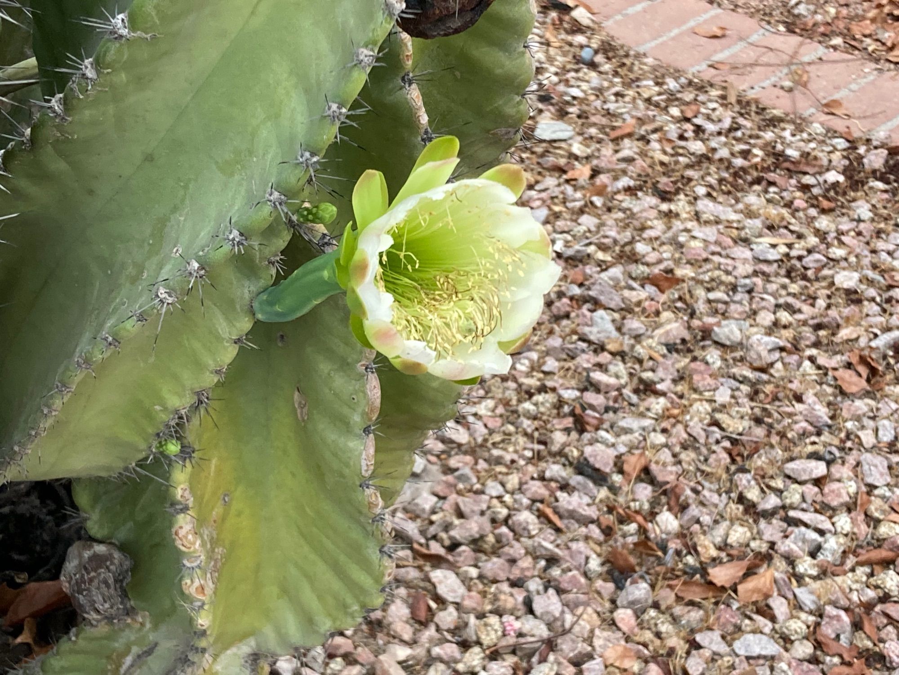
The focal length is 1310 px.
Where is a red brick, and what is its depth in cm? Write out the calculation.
Position in the image: (761, 60)
Opposite edges: (705, 78), (816, 42)
Apparent size = √((816 − 705)² + (78 − 42)²) = 117 px
Real size ≈ 17.0 cm
Depth = focal length × real size ÷ apparent size = 1310 × 17.0 ÷ 117 = 190.3 cm
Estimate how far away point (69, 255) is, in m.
0.87
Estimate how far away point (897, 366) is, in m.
1.49
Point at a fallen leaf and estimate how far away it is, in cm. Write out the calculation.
Position in the image: (696, 589)
Opposite edges: (668, 586), (725, 593)
Apparent size = √((725 − 668)² + (593 − 586)²) = 57 px
Real size ≈ 5.5 cm
Depth = focal length × real size ÷ apparent size = 1310 × 5.5 ÷ 57 = 126.4 cm
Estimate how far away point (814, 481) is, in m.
1.36
